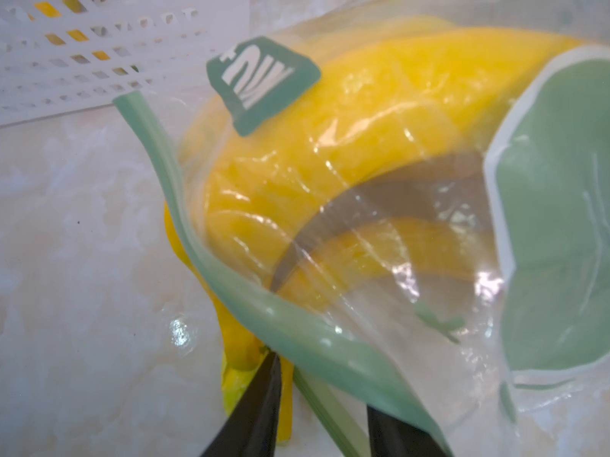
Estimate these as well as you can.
[INFO] the spot at pixel (367,400) or the spot at pixel (501,443) farther away: the spot at pixel (501,443)
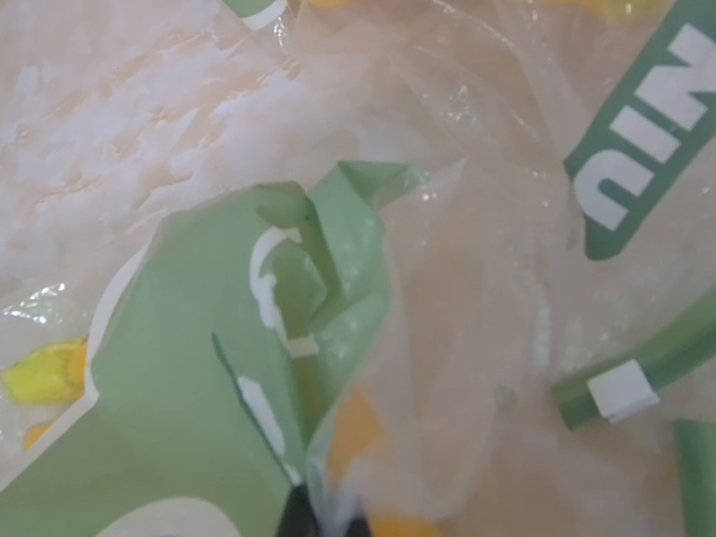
[INFO] the spot at pixel (655,73) or the spot at pixel (563,462) farther away: the spot at pixel (563,462)
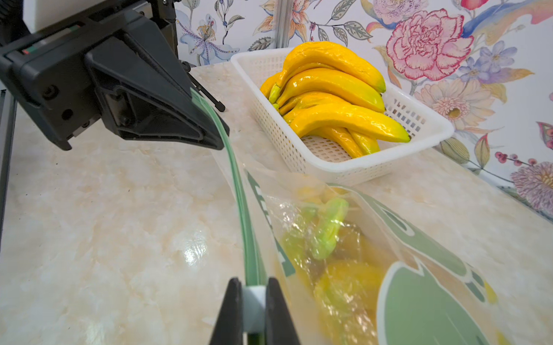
[INFO] the spot at pixel (260,317) or the spot at pixel (204,109) farther away: the spot at pixel (204,109)
